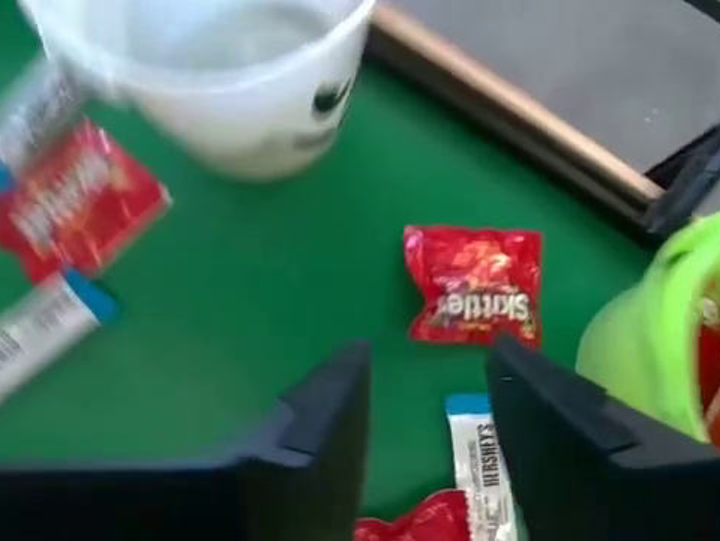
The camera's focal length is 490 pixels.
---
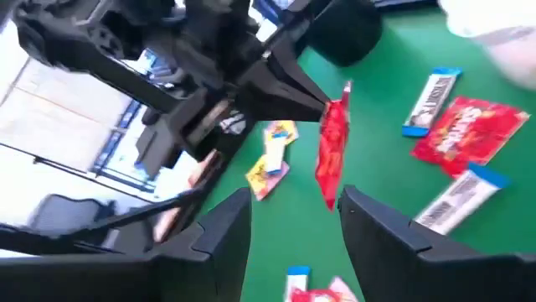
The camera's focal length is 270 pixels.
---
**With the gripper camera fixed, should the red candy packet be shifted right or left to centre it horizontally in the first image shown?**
left

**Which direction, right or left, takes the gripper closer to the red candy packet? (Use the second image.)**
right

